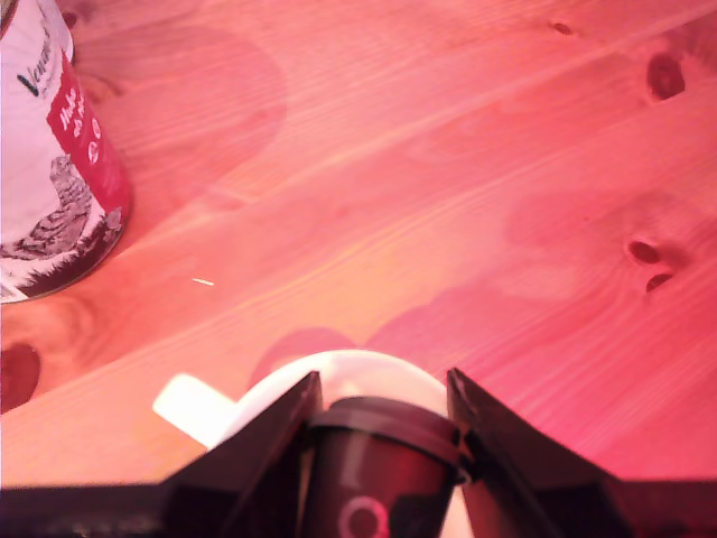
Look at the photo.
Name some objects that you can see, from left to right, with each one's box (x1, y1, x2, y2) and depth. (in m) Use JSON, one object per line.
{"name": "tin can", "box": [0, 0, 130, 304], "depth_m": 0.190}
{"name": "white mug", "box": [153, 350, 472, 538], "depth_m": 0.146}

